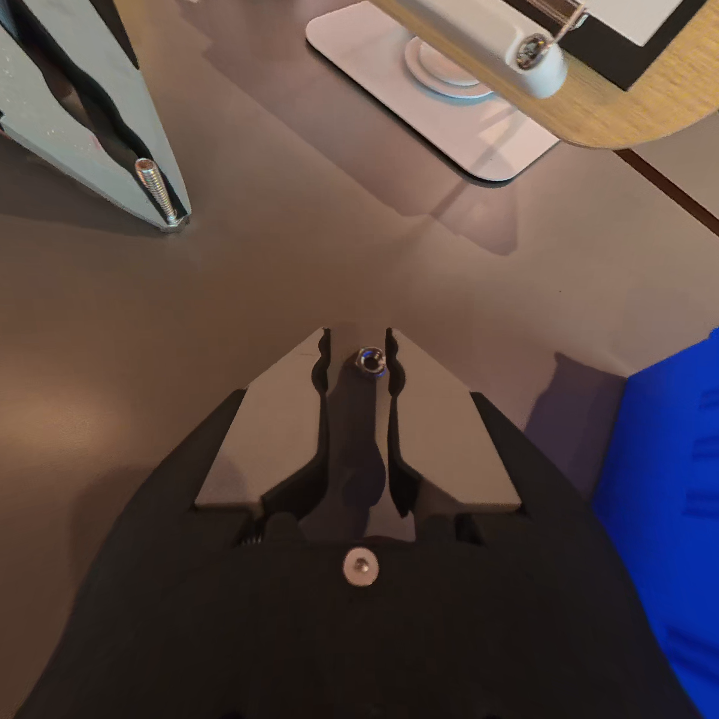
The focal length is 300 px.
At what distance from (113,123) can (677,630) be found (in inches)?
12.27

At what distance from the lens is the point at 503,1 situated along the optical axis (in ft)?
0.447

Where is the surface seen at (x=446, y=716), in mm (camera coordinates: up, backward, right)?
(-43, -36, 11)

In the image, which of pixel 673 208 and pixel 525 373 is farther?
pixel 673 208

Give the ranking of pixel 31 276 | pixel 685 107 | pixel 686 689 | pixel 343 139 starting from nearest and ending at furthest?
pixel 686 689
pixel 685 107
pixel 31 276
pixel 343 139

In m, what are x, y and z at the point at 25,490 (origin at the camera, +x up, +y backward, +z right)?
(-0.056, -0.128, -0.142)

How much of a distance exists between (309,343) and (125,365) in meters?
0.103

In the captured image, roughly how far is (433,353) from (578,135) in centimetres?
12.8

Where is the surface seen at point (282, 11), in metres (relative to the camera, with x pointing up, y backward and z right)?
(0.311, -0.270, -0.069)

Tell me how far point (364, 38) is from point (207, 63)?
0.456 feet

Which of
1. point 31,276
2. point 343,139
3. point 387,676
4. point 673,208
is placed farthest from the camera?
point 673,208

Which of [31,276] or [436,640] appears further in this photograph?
[31,276]

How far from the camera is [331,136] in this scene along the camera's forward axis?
0.226 metres

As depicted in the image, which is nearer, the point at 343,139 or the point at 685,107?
the point at 685,107

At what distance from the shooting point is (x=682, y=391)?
0.143m

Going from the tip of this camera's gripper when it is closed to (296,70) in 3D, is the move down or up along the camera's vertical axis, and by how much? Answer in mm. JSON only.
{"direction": "up", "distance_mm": 221}

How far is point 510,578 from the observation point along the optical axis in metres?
0.049

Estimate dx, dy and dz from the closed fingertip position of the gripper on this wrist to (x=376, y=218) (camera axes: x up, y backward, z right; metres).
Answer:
(0.083, -0.053, 0.012)

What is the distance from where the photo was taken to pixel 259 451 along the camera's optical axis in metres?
0.074

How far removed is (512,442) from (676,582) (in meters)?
0.093

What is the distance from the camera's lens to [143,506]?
0.203 ft

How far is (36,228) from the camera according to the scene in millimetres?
169

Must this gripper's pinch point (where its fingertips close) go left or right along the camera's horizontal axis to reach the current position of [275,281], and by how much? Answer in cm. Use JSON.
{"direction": "left", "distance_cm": 5.0}

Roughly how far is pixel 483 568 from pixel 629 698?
0.020 m

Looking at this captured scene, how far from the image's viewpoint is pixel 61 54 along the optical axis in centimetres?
13.2

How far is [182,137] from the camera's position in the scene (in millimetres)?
206

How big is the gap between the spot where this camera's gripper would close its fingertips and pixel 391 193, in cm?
12.4
